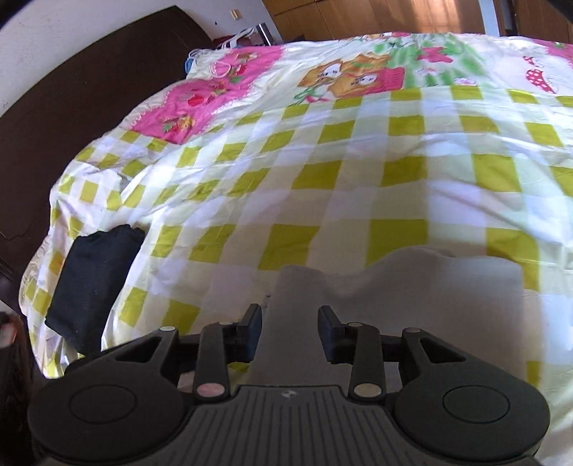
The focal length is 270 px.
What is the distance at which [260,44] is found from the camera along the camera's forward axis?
132.3cm

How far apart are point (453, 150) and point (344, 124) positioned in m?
0.188

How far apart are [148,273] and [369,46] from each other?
913mm

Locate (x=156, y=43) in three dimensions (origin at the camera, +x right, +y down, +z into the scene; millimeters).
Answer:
(-644, -994, 889)

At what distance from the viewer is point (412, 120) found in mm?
334

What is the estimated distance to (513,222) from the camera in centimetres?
18.4

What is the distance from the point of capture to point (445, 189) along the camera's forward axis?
232mm

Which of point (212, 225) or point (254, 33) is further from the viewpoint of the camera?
point (254, 33)

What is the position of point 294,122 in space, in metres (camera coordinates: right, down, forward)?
(0.011, -0.241, 0.469)

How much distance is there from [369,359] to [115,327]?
0.402m

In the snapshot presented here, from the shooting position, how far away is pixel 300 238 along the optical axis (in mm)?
276

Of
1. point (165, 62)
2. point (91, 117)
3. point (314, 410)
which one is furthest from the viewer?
point (165, 62)

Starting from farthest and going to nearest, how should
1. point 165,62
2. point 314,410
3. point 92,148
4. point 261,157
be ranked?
point 165,62 → point 92,148 → point 261,157 → point 314,410

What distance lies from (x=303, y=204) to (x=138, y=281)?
0.276 meters

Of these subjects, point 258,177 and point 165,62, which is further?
point 165,62

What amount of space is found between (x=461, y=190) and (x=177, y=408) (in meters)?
0.283

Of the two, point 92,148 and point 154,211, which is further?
point 92,148

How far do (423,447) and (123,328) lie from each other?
15.86 inches

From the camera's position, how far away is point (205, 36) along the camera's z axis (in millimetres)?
1080

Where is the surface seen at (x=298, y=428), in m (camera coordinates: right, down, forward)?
(0.002, 0.036, 0.045)

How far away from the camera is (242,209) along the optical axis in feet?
1.131

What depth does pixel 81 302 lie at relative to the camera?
35.5 centimetres

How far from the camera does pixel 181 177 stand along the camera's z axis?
20.27 inches
